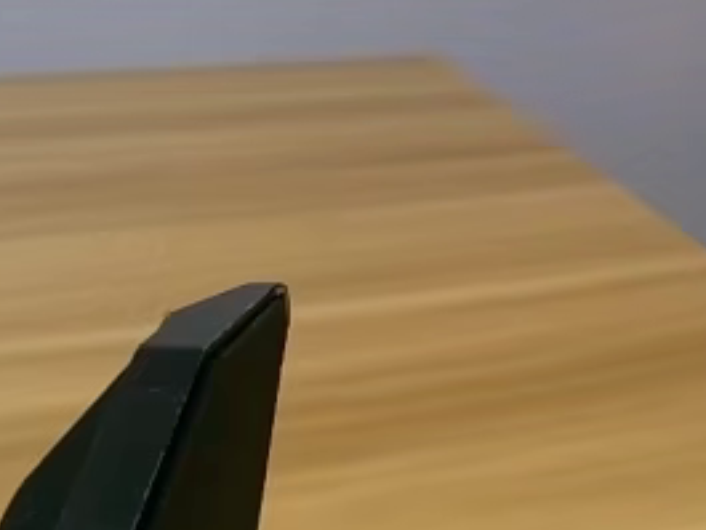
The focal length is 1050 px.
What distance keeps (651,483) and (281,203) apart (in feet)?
1.279

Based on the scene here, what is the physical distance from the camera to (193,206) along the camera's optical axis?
2.298 ft

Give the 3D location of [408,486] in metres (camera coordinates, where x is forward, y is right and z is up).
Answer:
(0.385, 0.021, -0.080)

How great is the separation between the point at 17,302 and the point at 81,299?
3.2 cm

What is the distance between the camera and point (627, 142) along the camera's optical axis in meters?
1.198

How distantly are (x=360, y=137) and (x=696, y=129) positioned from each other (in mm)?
554

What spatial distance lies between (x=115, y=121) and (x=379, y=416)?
0.525m

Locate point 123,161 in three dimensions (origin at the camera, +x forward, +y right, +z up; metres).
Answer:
(0.791, -0.163, 0.076)

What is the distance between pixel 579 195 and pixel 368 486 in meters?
0.366

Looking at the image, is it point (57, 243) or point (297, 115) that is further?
point (297, 115)

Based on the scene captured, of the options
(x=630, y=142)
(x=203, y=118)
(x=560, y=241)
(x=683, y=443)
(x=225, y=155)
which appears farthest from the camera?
(x=630, y=142)

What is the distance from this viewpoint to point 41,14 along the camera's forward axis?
1036mm

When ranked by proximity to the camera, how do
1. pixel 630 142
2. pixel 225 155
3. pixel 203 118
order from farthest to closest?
pixel 630 142, pixel 203 118, pixel 225 155

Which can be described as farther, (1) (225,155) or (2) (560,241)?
(1) (225,155)

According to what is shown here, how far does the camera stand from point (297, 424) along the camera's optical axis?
438mm

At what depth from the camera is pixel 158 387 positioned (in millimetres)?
101

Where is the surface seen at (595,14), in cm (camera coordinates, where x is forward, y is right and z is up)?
(112.9, 26.5, 27.5)

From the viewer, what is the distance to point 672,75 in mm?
1179

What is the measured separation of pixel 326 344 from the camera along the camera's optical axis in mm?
510

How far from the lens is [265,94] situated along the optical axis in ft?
3.084

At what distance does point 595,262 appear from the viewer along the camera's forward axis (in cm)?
58.9

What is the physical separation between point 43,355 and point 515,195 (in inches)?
12.96

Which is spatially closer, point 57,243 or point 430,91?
point 57,243
